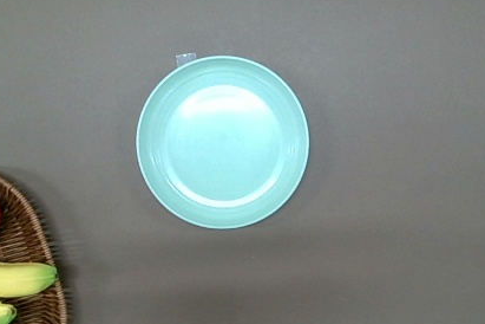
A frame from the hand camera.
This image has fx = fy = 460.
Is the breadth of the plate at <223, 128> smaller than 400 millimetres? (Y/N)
Y.
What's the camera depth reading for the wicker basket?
552 millimetres.
